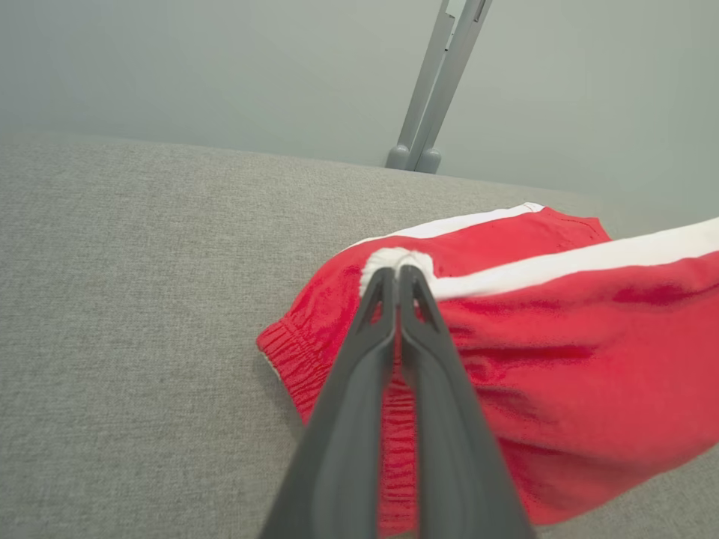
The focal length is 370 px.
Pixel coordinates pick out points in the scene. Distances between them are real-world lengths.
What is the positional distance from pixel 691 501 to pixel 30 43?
82.4 cm

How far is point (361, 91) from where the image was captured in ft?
1.983

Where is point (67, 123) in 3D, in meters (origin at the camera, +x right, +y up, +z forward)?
(-0.453, 0.227, 0.574)

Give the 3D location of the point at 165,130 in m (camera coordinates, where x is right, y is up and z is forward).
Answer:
(-0.317, 0.228, 0.606)

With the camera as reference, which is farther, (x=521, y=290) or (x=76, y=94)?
(x=76, y=94)

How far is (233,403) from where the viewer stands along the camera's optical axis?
178mm

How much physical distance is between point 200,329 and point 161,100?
52.2 cm

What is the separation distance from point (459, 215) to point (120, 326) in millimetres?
273

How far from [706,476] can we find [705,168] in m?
0.992

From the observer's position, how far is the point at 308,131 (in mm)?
643

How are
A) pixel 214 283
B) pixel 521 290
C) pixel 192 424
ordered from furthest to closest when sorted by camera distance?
pixel 214 283 → pixel 192 424 → pixel 521 290

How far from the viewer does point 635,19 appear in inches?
22.14

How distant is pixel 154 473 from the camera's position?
0.154 meters

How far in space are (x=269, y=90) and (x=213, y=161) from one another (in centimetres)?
32.1

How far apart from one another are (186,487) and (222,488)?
0.54 inches

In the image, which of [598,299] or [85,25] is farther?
[85,25]

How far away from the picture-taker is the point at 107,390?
171mm

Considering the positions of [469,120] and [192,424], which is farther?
[469,120]

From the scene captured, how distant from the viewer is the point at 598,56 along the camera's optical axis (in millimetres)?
606

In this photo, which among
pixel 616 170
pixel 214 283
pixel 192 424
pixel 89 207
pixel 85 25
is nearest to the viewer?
pixel 192 424

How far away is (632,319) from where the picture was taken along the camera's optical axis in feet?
0.475

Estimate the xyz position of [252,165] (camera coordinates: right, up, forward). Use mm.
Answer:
(-96, 94, 335)

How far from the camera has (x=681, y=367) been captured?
146 mm
